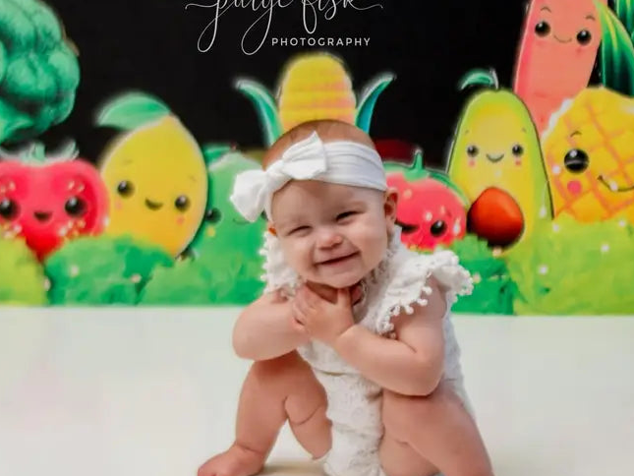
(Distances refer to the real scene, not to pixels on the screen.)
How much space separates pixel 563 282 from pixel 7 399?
1.51m

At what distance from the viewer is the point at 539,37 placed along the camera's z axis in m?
3.06

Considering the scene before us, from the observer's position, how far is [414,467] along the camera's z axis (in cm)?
185

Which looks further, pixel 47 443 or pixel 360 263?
pixel 47 443

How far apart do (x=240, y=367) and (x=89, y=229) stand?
0.81m

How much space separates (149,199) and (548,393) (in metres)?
1.29

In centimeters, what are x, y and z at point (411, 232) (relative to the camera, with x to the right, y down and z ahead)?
(26, -2, 318)

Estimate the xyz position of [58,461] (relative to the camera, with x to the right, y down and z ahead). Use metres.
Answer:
(-0.46, 0.39, 2.06)

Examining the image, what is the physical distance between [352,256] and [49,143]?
1709mm

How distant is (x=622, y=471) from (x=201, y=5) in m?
1.73

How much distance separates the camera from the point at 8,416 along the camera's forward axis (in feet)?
7.56

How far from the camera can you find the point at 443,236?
3177mm

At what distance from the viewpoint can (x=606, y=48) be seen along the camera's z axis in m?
3.05

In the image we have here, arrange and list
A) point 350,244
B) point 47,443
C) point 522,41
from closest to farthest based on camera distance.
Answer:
point 350,244, point 47,443, point 522,41

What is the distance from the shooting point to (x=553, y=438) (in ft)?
7.12

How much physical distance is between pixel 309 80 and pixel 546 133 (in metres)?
0.65

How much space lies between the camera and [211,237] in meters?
3.22

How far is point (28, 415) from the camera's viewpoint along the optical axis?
231cm

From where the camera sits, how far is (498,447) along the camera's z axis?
212cm

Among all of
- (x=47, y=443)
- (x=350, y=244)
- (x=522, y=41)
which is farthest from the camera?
(x=522, y=41)

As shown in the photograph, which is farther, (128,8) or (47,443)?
(128,8)

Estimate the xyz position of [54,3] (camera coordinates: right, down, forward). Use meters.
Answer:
(-0.72, -0.64, 3.14)
